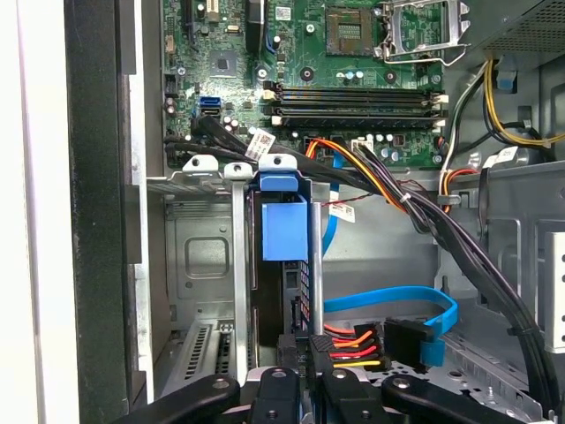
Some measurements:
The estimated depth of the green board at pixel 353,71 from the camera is 30.7 cm.
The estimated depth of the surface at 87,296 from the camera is 13.4 cm.
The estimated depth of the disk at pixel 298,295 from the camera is 16.7 cm.
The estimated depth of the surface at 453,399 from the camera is 9.9 cm.
